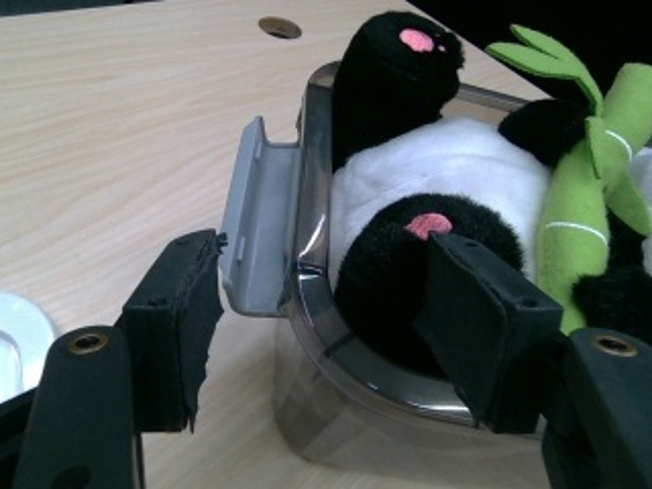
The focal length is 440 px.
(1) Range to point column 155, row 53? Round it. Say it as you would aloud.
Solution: Thirty-nine centimetres
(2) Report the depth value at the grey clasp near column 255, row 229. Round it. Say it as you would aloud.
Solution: Fifteen centimetres
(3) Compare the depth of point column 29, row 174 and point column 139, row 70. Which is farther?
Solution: Point column 139, row 70
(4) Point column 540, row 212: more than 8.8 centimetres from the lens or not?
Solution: Yes
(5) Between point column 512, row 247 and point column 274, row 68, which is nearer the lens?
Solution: Point column 512, row 247
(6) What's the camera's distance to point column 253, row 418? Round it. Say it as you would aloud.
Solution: Twenty-two centimetres
